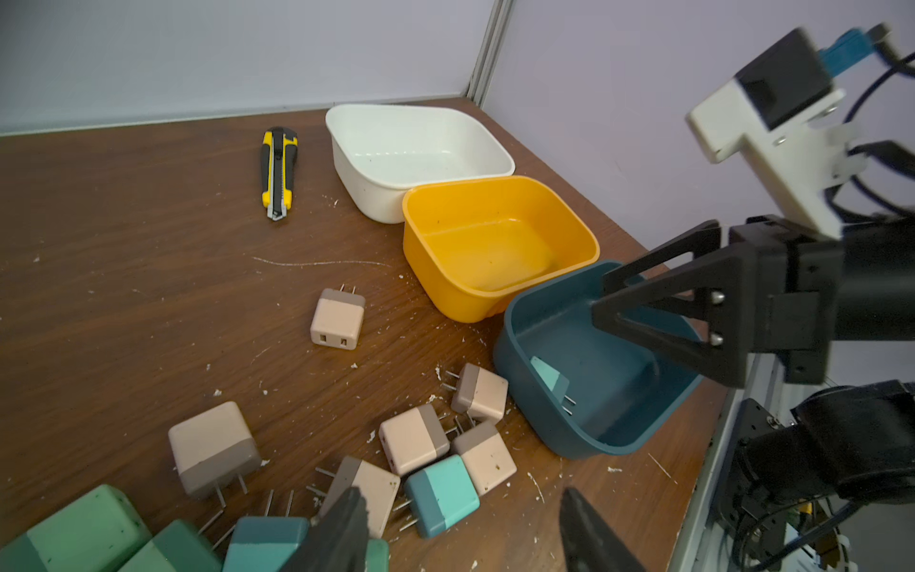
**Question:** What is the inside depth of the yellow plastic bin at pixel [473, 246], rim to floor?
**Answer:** 2.4 in

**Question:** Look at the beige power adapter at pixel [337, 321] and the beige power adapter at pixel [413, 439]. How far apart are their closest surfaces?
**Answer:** 3.0 in

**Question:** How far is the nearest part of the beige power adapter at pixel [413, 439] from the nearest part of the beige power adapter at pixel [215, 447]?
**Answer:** 3.2 in

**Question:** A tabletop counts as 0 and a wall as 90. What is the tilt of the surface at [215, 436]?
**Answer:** 1°

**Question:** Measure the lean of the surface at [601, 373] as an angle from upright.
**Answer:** 89°

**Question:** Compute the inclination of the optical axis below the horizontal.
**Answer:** 45°

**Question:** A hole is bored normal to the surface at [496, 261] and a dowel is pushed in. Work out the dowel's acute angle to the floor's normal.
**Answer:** 1°

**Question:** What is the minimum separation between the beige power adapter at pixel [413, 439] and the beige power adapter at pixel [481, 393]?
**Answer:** 1.0 in

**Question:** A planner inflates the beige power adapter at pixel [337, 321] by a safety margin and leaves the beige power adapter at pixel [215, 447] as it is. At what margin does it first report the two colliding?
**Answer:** 3.0 in

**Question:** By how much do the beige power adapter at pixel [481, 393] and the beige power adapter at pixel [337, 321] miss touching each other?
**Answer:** 3.9 in

